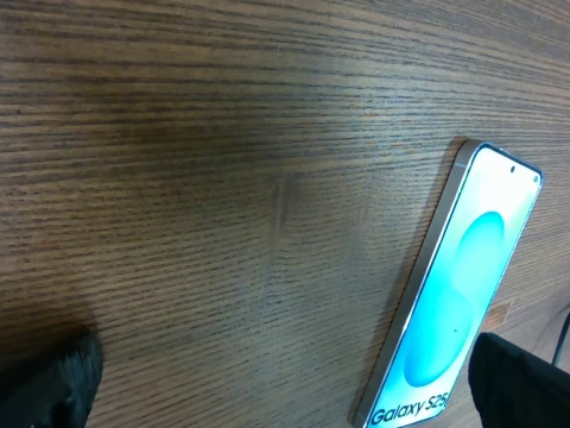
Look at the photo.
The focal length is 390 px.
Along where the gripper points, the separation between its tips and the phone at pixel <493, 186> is 3.4 in.
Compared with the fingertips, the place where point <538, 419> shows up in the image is lower.
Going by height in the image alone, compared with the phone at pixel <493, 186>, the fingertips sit lower.
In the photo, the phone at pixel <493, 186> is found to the right of the gripper.
